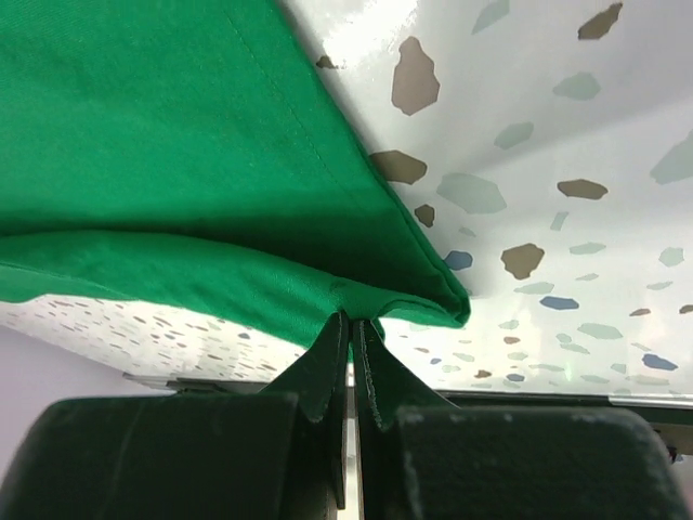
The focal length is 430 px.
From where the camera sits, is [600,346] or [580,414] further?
[600,346]

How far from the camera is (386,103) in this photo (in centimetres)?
11.9

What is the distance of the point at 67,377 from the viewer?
0.83 m

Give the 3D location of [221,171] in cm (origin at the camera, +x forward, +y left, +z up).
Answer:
(16.6, 5.2, 3.7)

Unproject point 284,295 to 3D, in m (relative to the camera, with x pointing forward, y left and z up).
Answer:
(0.209, 0.035, -0.014)

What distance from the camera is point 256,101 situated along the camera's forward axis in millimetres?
129

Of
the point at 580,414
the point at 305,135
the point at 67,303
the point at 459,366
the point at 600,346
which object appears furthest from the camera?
the point at 67,303

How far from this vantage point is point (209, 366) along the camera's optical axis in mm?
558

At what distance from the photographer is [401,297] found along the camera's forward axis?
0.563 feet

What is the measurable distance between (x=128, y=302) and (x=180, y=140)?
0.28m

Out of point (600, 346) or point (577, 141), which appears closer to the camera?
point (577, 141)

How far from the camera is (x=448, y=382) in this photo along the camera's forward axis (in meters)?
0.34

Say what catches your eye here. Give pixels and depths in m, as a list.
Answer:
- speckled table [541, 131]: 0.113 m
- green t-shirt [162, 131]: 0.153 m

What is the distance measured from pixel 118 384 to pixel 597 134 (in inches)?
40.06

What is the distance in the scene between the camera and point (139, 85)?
0.14 m

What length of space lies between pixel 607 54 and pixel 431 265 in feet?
0.34

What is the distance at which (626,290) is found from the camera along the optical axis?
0.17 m

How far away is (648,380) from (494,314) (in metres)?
0.10
